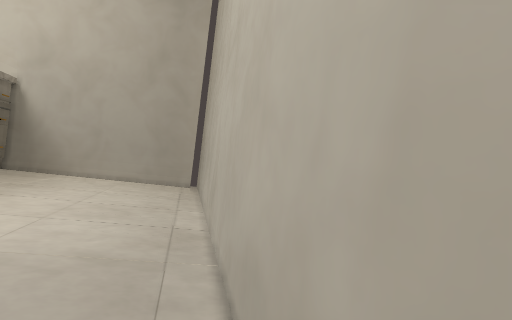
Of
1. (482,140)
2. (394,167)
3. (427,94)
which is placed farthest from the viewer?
(394,167)

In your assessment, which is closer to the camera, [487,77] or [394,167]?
[487,77]

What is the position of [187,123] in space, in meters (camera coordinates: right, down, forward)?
(-0.776, -0.414, 4.175)

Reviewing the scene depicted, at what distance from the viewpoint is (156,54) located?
4102 millimetres

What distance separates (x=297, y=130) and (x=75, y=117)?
3992 mm

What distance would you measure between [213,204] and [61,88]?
3006 millimetres

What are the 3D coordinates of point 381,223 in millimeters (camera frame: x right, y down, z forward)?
(95, 48, 280)

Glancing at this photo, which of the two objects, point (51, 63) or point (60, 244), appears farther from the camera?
point (51, 63)

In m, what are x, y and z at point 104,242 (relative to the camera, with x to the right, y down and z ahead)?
(-0.591, 0.322, 1.437)

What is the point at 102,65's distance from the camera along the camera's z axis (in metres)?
4.001

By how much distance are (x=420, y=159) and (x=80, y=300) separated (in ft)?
2.956

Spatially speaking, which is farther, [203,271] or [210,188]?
[210,188]

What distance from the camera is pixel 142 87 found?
408.0 centimetres

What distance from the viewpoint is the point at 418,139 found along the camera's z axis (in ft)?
0.810

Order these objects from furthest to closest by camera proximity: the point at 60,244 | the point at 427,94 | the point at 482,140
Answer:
the point at 60,244
the point at 427,94
the point at 482,140

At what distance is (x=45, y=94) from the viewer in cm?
390.2

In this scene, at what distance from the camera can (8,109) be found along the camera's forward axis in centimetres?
375.2

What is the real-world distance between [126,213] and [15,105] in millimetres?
2627

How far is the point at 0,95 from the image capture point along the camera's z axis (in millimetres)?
3652

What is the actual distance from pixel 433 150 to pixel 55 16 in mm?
4564

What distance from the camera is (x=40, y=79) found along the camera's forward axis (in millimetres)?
3891

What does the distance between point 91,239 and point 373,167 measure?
141.1cm

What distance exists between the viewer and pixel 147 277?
110.1cm
